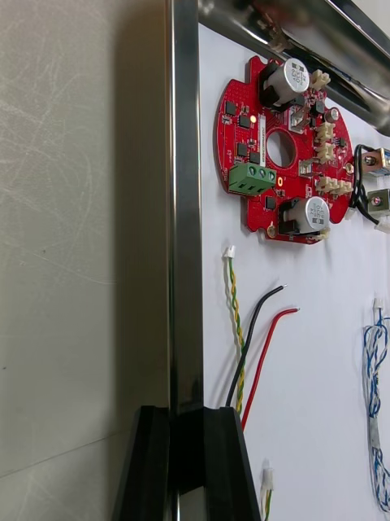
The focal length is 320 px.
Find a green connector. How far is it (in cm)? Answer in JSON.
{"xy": [244, 177], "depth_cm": 13.7}
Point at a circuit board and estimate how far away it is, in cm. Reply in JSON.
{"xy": [237, 136], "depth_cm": 14.7}
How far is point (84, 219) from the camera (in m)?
0.111
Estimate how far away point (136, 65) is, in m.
0.125
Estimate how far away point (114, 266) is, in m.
0.117
